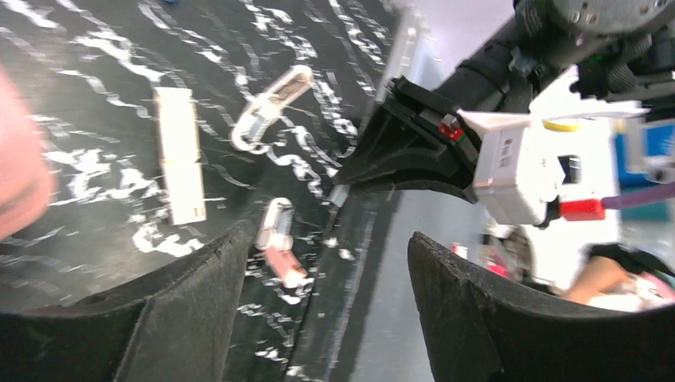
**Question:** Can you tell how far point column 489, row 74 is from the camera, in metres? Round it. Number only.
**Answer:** 0.24

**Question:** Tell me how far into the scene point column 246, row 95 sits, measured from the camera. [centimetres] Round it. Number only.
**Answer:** 39

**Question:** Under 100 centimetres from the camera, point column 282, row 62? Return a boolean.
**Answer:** true

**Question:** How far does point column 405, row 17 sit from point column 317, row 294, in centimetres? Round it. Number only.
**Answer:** 55

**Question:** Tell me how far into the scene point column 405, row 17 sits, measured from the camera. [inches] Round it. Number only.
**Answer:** 26

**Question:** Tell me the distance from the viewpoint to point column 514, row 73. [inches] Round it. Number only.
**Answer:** 9

